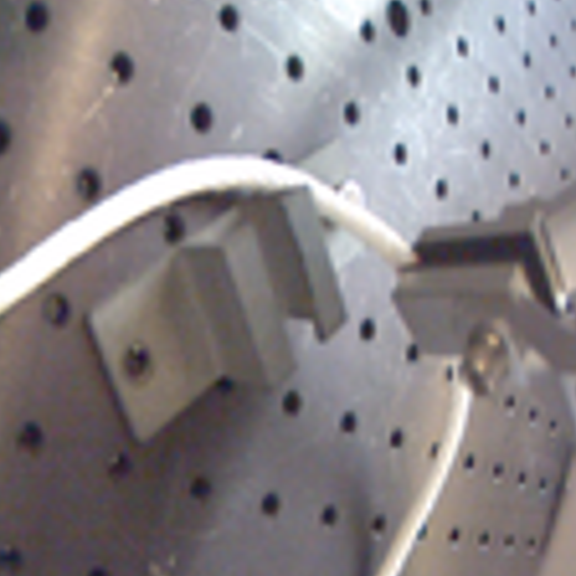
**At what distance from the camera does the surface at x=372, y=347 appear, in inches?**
about 7 inches

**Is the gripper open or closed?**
Can't tell from this view

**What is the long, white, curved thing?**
A cable

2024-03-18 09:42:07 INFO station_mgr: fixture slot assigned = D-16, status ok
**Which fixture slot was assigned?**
The assigned fixture slot was D-16.

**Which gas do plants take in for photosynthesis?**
Carbon dioxide

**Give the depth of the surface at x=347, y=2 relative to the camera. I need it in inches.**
about 7 inches

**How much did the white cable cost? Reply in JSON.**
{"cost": null, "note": "can't tell from the photo"}

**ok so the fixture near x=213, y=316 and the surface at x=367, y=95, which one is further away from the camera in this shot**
the surface at x=367, y=95

